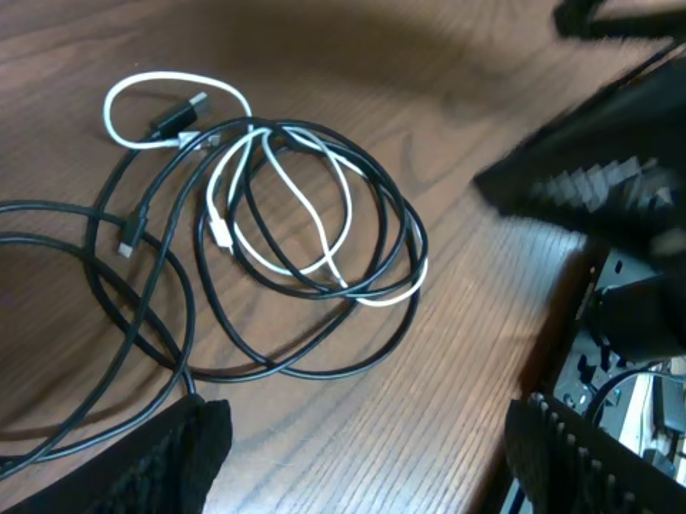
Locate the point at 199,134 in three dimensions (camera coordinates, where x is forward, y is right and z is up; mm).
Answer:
(305, -92, 79)

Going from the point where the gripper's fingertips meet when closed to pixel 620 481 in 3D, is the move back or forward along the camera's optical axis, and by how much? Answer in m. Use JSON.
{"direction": "back", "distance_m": 0.035}

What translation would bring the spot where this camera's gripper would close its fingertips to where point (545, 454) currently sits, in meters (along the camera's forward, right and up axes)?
(-0.012, 0.033, -0.003)

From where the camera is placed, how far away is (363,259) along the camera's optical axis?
13.11 inches

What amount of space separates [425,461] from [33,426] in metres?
0.22

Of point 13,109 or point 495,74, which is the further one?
point 495,74

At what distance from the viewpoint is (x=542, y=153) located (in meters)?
0.12

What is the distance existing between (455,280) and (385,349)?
0.282 feet

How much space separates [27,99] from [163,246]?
118 mm

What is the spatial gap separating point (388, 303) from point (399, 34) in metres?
0.26

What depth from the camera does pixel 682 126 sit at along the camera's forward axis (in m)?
0.10

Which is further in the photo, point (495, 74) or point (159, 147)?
point (495, 74)

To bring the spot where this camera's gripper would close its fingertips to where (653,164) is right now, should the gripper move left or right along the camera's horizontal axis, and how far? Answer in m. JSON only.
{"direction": "right", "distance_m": 0.067}

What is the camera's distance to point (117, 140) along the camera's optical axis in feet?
0.95

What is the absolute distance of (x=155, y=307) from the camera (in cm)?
27.0

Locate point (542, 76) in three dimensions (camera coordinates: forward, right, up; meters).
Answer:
(0.502, 0.222, 0.201)

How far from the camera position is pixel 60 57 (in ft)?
0.97

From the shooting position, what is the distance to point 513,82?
477 millimetres

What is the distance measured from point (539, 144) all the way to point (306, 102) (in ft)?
0.89

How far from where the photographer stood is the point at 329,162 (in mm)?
350

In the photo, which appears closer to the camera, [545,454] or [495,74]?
[545,454]

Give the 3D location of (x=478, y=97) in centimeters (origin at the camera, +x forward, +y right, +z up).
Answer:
(44.5, 13.2, 15.5)

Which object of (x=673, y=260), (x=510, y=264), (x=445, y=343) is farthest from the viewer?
(x=510, y=264)

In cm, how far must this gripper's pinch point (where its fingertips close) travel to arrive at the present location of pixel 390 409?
22.0

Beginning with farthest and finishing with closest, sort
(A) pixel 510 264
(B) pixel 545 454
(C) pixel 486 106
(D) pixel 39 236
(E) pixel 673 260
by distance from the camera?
(C) pixel 486 106 → (A) pixel 510 264 → (D) pixel 39 236 → (E) pixel 673 260 → (B) pixel 545 454

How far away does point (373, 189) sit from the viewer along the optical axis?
1.173 ft
